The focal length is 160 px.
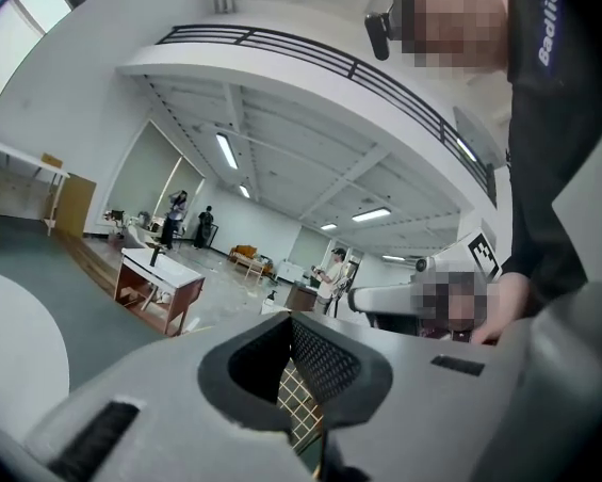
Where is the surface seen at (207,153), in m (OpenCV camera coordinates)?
(-2.509, -2.381, 3.568)

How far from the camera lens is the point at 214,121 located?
2111mm

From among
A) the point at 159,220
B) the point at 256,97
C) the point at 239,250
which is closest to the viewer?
the point at 256,97

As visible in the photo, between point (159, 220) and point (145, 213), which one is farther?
point (159, 220)

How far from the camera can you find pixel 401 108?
141.3 centimetres

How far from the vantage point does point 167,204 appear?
359.1 cm

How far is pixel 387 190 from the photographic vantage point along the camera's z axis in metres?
2.461

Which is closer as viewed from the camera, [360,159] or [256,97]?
[256,97]

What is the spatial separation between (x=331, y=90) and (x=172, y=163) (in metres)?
4.131

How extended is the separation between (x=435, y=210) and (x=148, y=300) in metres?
3.884

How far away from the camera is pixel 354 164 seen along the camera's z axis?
2184 mm

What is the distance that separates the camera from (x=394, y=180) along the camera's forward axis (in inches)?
83.46

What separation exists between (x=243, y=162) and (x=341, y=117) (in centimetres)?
276.9

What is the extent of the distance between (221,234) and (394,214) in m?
4.745

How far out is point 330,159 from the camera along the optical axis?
2.293 metres

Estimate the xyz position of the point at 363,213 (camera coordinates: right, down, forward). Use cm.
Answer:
(125.9, -53.4, 309.6)

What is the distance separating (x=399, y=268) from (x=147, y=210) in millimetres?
7710

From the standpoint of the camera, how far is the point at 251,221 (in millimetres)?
4805

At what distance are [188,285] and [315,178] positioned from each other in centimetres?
279.8

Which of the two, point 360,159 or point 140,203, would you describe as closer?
point 360,159

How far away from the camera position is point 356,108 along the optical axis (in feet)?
3.677

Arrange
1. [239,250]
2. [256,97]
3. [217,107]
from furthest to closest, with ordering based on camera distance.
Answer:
[239,250] → [217,107] → [256,97]

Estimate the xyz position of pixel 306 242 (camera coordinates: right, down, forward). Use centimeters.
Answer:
(16.7, 5.1, 498.3)
